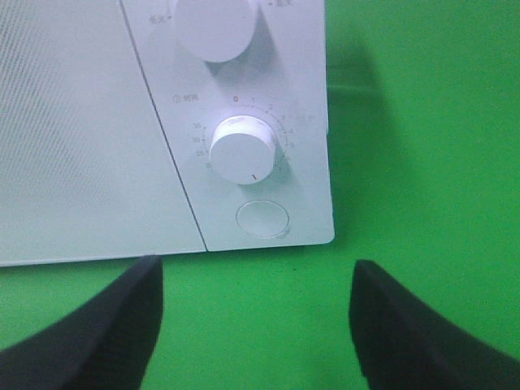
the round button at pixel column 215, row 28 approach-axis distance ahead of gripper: 0.091 m.
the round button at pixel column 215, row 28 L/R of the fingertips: Left.
